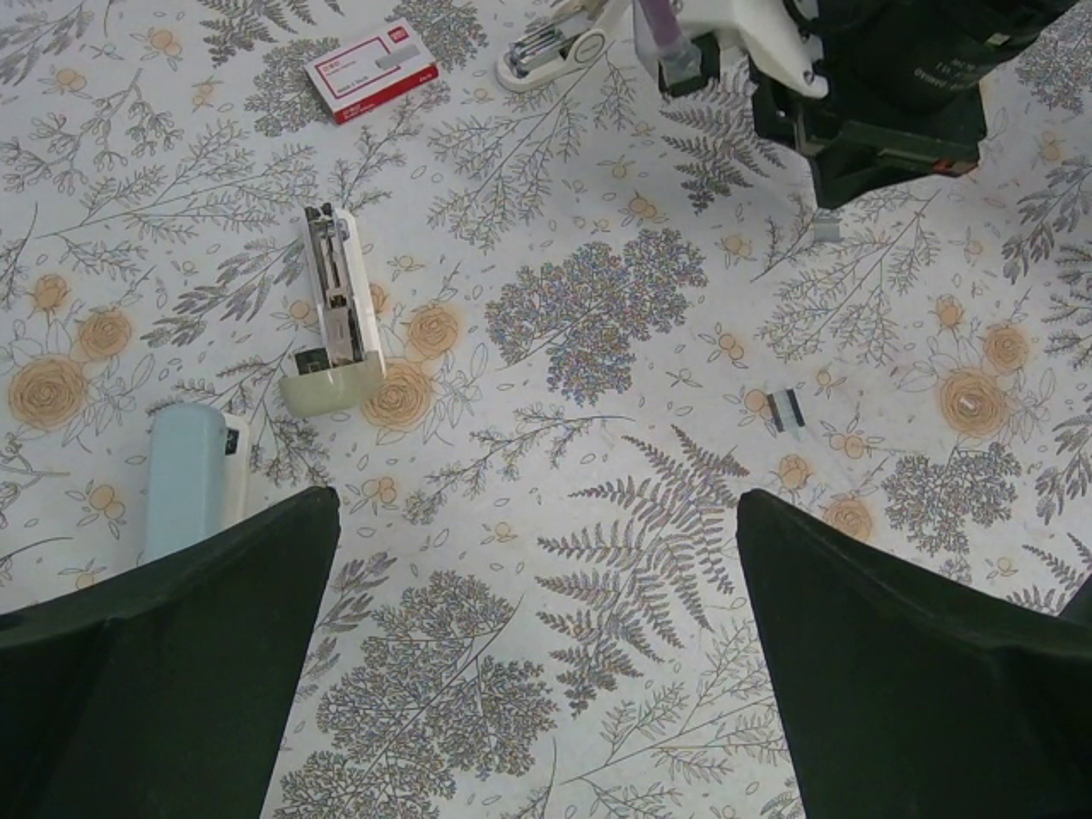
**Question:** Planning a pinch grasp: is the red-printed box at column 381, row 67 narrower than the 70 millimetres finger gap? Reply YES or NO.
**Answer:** YES

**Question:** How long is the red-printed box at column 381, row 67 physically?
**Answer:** The true length of the red-printed box at column 381, row 67, not its pixel size, is 67 millimetres.

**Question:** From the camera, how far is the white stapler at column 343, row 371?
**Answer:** The z-distance from the camera to the white stapler at column 343, row 371 is 298 millimetres.

